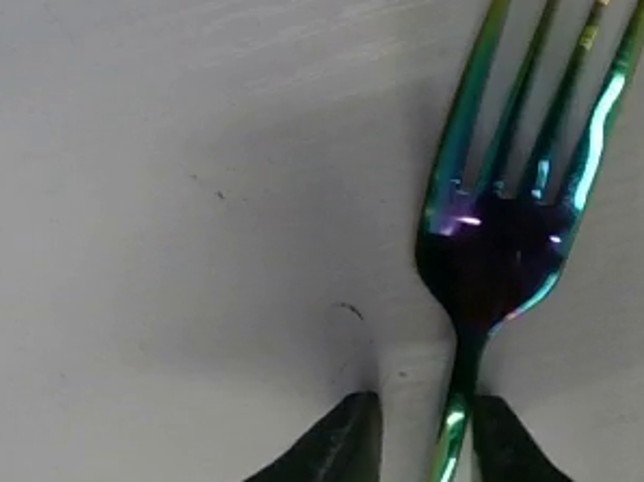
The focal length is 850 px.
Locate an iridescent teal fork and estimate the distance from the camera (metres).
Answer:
(498,238), 0.127 metres

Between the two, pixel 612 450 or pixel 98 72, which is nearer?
pixel 98 72

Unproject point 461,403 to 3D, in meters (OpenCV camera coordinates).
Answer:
(0.024, 0.028, 0.143)

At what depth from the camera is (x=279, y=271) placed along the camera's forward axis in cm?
13.7

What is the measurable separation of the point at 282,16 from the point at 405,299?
47 mm

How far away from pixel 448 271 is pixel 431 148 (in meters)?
0.020

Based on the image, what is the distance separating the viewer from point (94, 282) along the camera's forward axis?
0.469ft

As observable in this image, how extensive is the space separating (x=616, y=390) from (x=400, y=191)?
0.052 meters

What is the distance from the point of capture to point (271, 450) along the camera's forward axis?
15.7 centimetres

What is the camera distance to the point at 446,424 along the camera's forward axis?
0.478 feet

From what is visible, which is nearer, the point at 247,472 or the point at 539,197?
the point at 539,197

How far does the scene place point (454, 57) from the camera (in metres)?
0.116

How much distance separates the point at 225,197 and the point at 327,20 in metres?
0.032

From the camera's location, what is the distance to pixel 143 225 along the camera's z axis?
136 millimetres

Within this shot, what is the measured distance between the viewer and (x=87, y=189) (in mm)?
135

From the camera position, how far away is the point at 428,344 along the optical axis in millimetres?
140

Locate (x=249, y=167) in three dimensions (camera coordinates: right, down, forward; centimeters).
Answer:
(-1.0, -1.1, 12.9)
